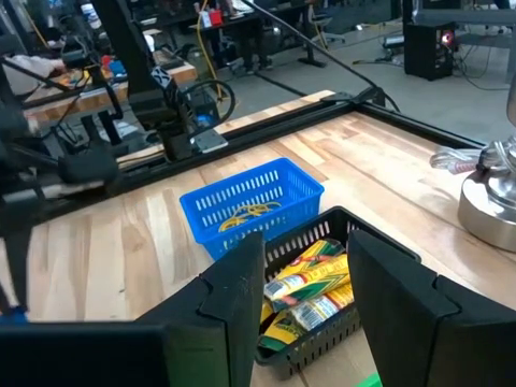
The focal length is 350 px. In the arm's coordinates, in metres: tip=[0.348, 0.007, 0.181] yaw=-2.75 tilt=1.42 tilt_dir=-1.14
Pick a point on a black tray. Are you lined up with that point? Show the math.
Black tray: pixel (342, 316)
Where the gripper would land if it went straight down: below the picture
Offset right in the picture ≈ 0.002 m
Offset up in the picture ≈ 0.103 m
Picture right, in the arm's axes = (cos(yaw), sin(yaw)) = (cos(-2.75), sin(-2.75)) = (-0.924, -0.382)
Picture up, in the arm's axes = (-sin(yaw), cos(yaw)) = (0.382, -0.924)
Move = offset right × picture right + offset up × picture up = 0.002 × (-0.924, -0.382) + 0.103 × (0.382, -0.924) = (0.037, -0.096) m
New position = tip + move = (0.348, 0.007) + (0.037, -0.096) = (0.385, -0.089) m
Length of the move = √(0.037² + (-0.096)²) = 0.103 m
Lined up (within 0.02 m)? 0.103 ≥ 0.02, so no
